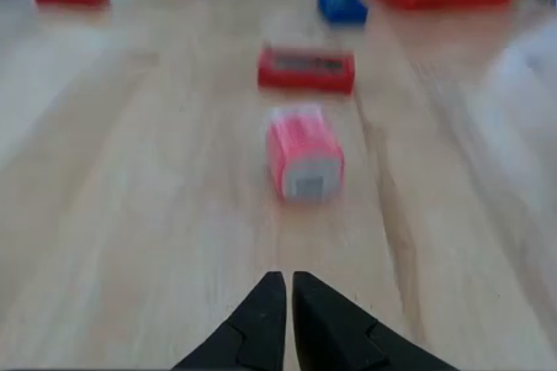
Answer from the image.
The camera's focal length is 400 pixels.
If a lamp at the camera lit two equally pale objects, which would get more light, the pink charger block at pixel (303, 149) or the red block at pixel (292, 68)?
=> the pink charger block
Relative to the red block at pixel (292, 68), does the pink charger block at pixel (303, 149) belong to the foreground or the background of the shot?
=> the foreground
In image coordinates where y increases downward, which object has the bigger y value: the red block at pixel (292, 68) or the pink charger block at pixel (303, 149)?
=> the pink charger block
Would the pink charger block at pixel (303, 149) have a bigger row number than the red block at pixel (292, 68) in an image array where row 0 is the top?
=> yes
